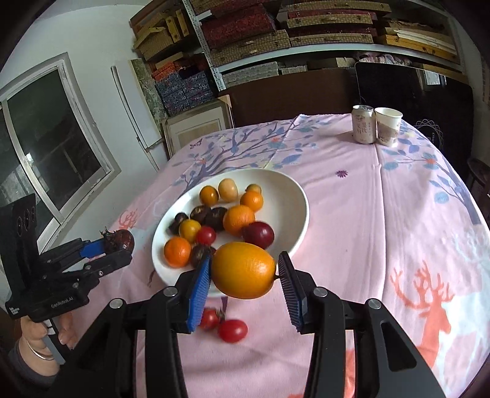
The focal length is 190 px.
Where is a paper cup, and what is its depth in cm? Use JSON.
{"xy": [388, 119], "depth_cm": 29.9}
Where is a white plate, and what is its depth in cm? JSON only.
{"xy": [284, 210], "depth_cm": 28.6}
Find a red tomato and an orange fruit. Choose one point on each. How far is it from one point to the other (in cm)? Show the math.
Red tomato: at (232, 331), depth ≈ 16.5 cm
Orange fruit: at (242, 268), depth ≈ 10.2 cm
Offset in the image plane ≈ 9.3 cm
Depth offset = 16.5 − 10.2 = 6.3 cm
Straight-line distance = √(offset in the image plane² + depth offset²) = √(9.3² + 6.3²) = 11.2 cm
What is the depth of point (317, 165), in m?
0.369
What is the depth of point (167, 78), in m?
1.226
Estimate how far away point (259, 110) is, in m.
1.150
